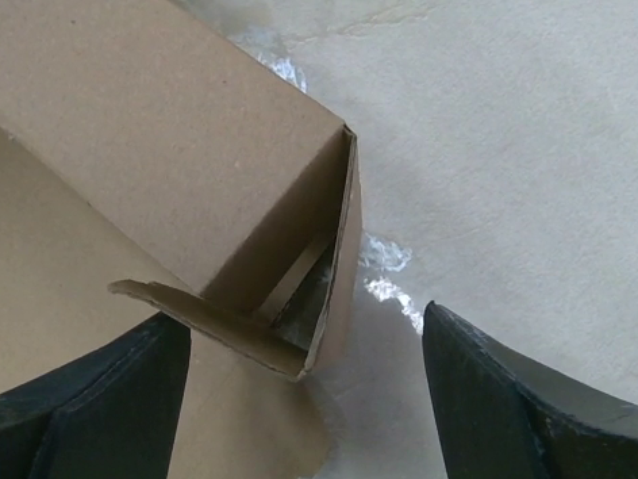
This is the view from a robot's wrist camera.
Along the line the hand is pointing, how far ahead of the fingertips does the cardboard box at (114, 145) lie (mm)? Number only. 8
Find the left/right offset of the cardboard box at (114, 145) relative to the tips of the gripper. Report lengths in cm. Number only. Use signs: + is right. -4.0
